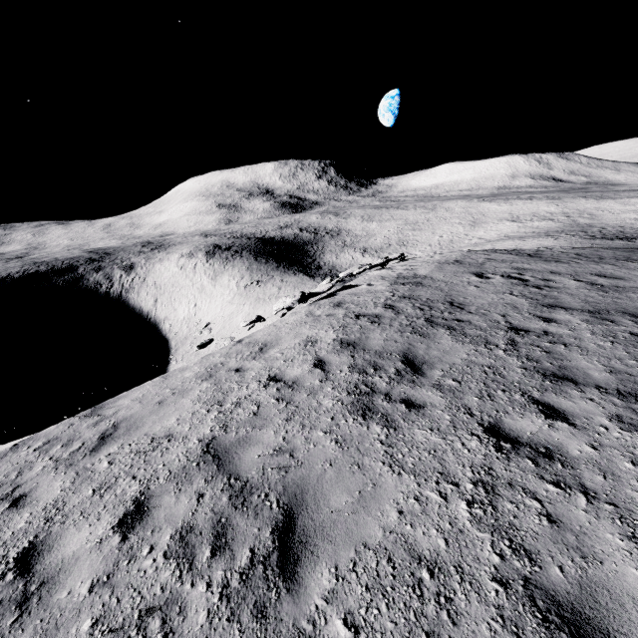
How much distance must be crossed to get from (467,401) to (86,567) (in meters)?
5.31

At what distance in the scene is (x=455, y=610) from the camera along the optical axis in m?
2.62

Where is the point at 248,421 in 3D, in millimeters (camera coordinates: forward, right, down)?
(5305, -1169, 1699)

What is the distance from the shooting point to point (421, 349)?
712 cm

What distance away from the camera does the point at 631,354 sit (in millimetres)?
6020

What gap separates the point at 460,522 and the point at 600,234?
64.2 m

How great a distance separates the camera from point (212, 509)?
3764mm

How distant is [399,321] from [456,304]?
7.17ft

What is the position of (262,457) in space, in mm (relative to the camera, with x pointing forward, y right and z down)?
(4492, -793, 1944)

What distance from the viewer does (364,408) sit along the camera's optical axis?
5309mm

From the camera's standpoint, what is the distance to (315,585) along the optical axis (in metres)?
2.90

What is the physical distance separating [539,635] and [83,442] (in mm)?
6642

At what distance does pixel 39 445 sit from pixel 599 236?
64.6 metres

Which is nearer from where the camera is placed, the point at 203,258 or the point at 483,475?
the point at 483,475

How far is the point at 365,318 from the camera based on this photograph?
30.9 ft

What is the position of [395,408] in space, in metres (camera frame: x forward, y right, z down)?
(5.22, 1.25, 1.46)

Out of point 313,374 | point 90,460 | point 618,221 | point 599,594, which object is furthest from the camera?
point 618,221

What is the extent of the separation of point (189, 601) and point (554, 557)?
3.34 metres

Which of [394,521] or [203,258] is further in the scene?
[203,258]

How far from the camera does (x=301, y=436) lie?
4820 mm

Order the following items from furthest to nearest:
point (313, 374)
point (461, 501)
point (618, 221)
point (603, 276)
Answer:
point (618, 221), point (603, 276), point (313, 374), point (461, 501)

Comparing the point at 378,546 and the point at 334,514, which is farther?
the point at 334,514

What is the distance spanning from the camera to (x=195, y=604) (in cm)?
286
